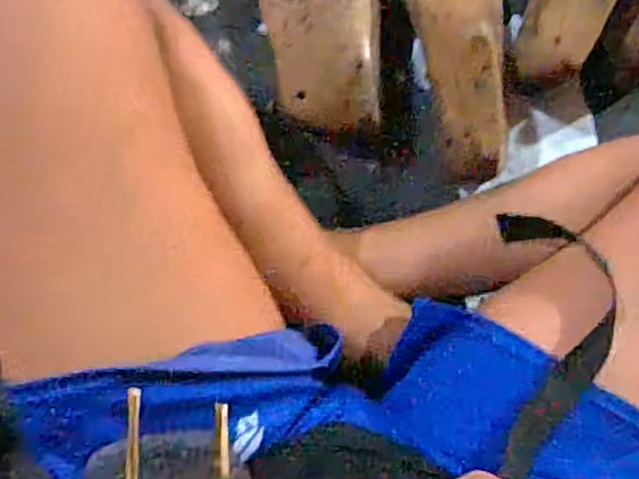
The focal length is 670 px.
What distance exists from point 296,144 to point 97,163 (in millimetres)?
188

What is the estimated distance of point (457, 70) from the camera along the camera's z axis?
46.9 centimetres

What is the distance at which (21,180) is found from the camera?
350 mm

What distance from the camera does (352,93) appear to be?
483mm

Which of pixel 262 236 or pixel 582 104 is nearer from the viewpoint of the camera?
pixel 262 236

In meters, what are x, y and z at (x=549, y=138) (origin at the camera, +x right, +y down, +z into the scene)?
(0.191, -0.084, 0.536)

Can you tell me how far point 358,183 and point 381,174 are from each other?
19mm

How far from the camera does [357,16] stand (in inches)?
18.74

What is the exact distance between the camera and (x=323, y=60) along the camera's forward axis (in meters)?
0.489

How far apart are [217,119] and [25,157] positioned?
0.099 meters

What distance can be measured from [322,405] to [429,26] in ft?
0.924

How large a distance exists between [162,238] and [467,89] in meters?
0.232

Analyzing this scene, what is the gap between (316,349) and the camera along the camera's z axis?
42.6 centimetres

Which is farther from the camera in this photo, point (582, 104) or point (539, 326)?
point (582, 104)

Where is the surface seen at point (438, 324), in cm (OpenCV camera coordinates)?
(7.9, 5.6, 44.1)

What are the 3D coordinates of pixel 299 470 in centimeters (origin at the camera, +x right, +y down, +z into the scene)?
(-0.9, 12.7, 38.4)

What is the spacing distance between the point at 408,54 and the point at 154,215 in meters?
0.260

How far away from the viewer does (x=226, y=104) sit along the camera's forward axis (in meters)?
0.396

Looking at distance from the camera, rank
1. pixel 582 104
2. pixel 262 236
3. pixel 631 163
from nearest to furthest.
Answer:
pixel 262 236, pixel 631 163, pixel 582 104

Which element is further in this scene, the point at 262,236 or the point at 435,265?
the point at 435,265

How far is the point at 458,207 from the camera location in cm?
48.7

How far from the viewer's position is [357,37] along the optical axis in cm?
47.7

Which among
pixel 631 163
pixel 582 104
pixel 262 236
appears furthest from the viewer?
pixel 582 104
